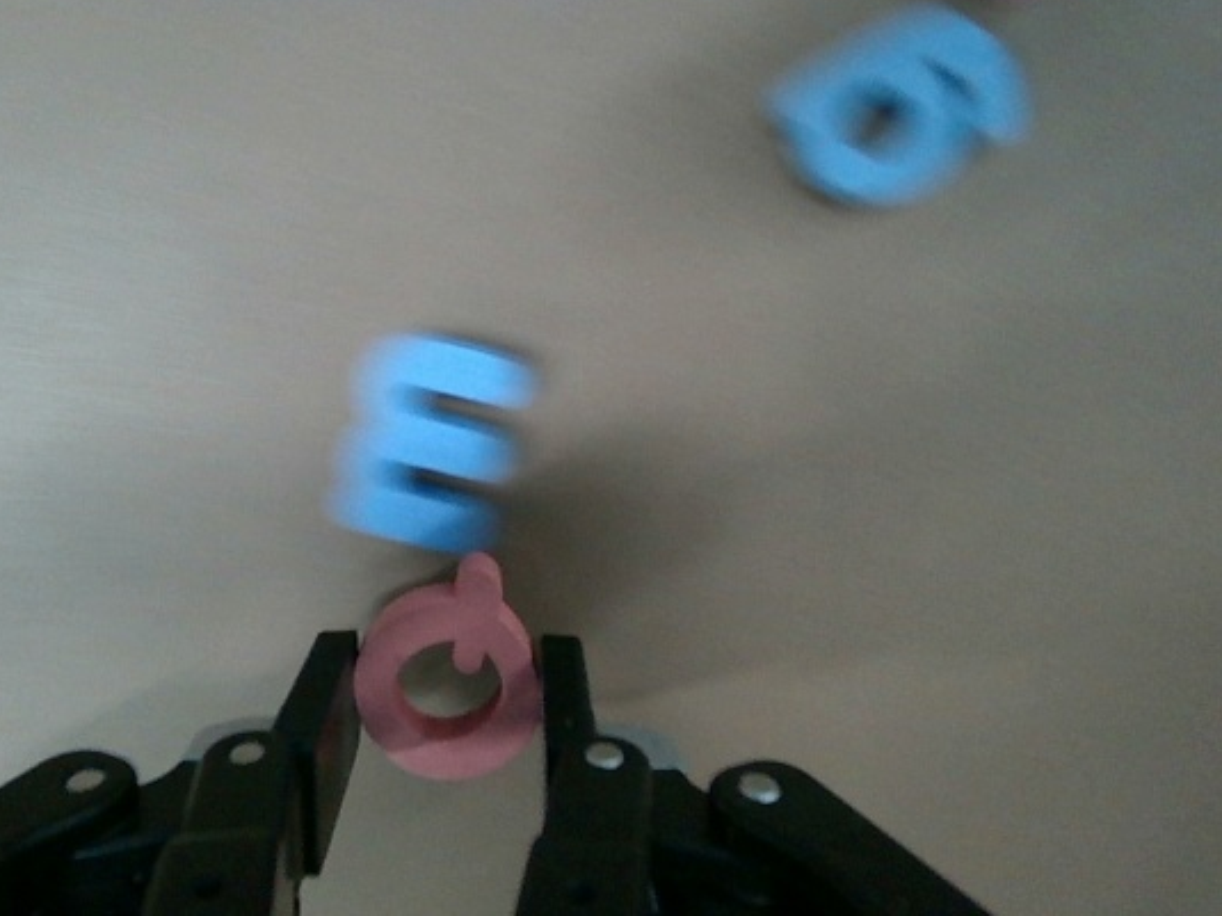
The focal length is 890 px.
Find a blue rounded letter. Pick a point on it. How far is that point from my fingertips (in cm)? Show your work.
Where the fingertips would meet: pixel (447, 712), depth ≈ 16.4 cm
Blue rounded letter: pixel (889, 106), depth ≈ 14.2 cm
Ahead = object depth − fingertip depth = 14.2 − 16.4 = -2.2 cm
Right of the fingertips ≈ 7.3 cm
Down from the fingertips ≈ -10.6 cm
Straight-line distance = √(ahead² + right² + down²) = √((-2.2)² + 7.3² + (-10.6)²) = 13.1 cm
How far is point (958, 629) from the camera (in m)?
0.160
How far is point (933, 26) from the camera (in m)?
0.136
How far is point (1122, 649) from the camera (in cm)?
15.9
